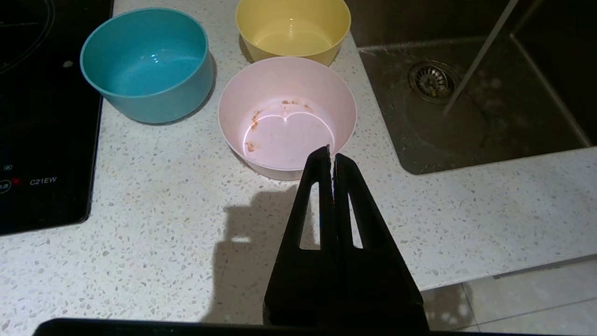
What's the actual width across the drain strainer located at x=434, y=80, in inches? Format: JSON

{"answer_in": 4.1}

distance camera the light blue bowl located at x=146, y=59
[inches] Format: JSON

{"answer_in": 13.1}

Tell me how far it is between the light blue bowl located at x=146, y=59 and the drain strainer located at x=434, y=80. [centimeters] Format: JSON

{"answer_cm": 57.0}

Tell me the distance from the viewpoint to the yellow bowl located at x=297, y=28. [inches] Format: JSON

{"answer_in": 14.5}

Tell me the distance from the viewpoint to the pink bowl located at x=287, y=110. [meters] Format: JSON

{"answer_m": 0.317}

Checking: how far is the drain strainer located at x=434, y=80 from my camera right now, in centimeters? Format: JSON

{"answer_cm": 65.7}

